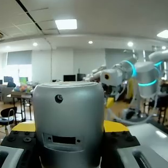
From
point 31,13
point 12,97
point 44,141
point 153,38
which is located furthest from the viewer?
point 153,38

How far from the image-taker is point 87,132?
0.229 ft

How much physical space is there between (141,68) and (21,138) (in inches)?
21.43

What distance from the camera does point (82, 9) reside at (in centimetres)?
224.3

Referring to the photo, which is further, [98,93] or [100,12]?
[100,12]

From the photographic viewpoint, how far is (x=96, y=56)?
5.04m

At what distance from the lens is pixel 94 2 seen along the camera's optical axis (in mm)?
1947

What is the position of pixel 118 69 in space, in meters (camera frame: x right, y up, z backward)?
(0.159, 0.066, -0.506)

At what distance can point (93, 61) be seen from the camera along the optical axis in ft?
16.49

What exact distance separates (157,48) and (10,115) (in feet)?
18.11

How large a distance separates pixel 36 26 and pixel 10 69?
2.79 m

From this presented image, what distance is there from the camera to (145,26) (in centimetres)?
289.3

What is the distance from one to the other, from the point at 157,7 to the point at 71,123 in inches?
120.23

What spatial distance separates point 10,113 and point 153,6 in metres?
3.49

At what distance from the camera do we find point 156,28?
9.525 feet

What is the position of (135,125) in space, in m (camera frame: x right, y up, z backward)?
(0.341, -0.273, -0.654)

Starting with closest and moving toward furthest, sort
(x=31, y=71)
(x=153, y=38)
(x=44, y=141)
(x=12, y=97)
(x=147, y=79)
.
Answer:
(x=44, y=141), (x=147, y=79), (x=12, y=97), (x=153, y=38), (x=31, y=71)

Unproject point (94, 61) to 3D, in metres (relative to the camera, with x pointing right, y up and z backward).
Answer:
(0.466, 1.028, -5.030)

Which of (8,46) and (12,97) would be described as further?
(8,46)

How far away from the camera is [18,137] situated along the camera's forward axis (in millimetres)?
67

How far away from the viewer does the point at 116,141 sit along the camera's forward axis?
0.231 ft

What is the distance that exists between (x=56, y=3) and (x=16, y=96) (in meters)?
2.06

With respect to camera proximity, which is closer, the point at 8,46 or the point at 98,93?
the point at 98,93
